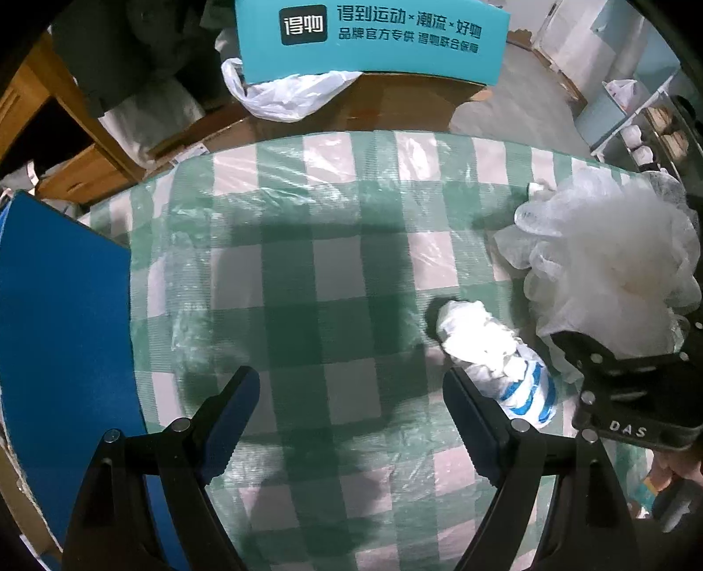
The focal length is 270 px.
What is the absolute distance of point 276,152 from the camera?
0.15 metres

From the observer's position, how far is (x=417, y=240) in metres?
0.16

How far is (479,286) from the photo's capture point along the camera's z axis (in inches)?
6.32

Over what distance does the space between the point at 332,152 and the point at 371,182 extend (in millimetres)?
31

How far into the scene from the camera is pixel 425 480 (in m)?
0.13

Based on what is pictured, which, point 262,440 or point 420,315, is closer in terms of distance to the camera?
point 262,440

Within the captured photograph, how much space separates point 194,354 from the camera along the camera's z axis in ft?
0.41

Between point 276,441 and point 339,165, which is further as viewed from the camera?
point 339,165

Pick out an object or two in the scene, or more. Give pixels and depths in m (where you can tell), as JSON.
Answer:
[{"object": "green checked tablecloth", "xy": [306, 272], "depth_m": 0.149}, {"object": "white plastic bag", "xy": [285, 95], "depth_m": 0.254}, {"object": "blue panel", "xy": [59, 333]}, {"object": "pouf", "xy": [611, 262]}, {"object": "teal printed box", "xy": [374, 38]}]

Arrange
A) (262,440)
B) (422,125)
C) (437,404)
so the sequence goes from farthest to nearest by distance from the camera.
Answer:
(422,125) → (437,404) → (262,440)

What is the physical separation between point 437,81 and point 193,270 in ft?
1.25

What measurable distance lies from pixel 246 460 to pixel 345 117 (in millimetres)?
419

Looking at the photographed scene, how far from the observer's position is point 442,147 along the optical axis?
15.9cm

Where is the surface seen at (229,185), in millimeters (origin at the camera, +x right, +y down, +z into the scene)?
(-74, -61, 145)

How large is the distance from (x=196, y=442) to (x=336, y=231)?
12.7 centimetres

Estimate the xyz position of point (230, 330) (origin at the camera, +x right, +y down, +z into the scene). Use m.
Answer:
(-0.065, 0.024, 0.134)

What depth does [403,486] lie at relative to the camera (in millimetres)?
132

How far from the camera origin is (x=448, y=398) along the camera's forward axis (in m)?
0.10
